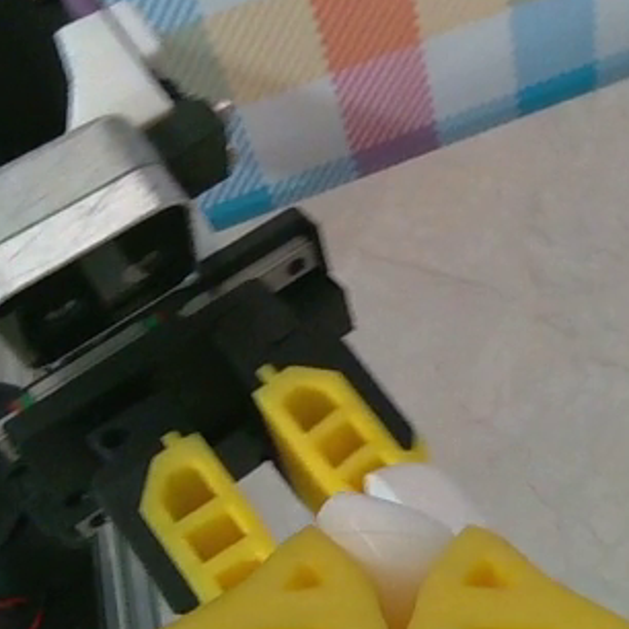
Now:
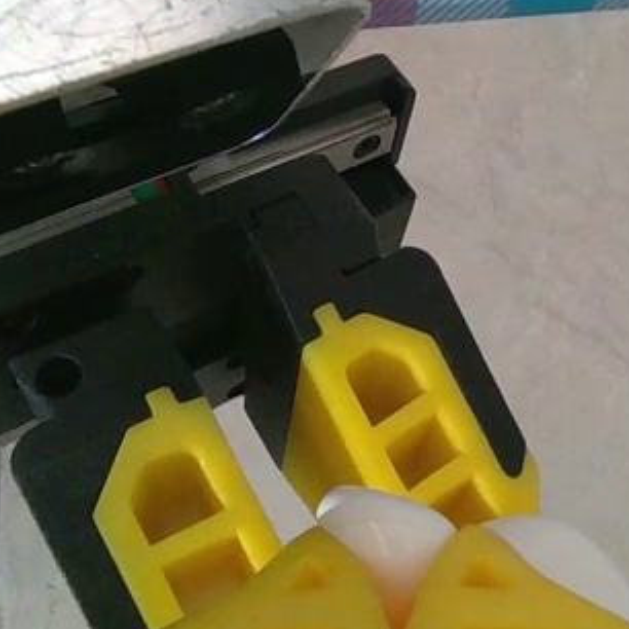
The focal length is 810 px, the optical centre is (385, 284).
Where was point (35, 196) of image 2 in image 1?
[67, 323]
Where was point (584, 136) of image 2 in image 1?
[604, 201]
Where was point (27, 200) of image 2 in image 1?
[63, 326]
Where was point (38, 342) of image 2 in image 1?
[105, 423]
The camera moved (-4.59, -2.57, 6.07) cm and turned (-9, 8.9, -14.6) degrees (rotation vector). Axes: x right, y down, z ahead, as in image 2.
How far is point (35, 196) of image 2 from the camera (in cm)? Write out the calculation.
Match in image 1: (67, 323)
Lens distortion: small
Corrected for the turn = (67, 323) rotated by (9, -8.9, 14.6) degrees = (-76, 88)
Shift in x = -76 - 35 = -111 px
Pixels from centre = -76 - 385 = -461 px
Depth = (focal length * move right - pixels from centre * move ahead) / shift = (810 * (-4.59) - (-461) * 6.07) / (-111) = (-3717.9 - (-2798.27)) / (-111) = -919.63 / (-111) = 8.3 cm
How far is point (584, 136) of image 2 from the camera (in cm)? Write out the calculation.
Match in image 1: (604, 201)
Lens distortion: small
Corrected for the turn = (604, 201) rotated by (9, -8.9, 14.6) degrees = (508, 118)
Shift in x = 508 - 584 = -76 px
Pixels from centre = 508 - 385 = 123 px
Depth = (focal length * move right - pixels from centre * move ahead) / shift = (810 * (-4.59) - 123 * 6.07) / (-76) = (-3717.9 - 746.61) / (-76) = -4464.51 / (-76) = 58.7 cm
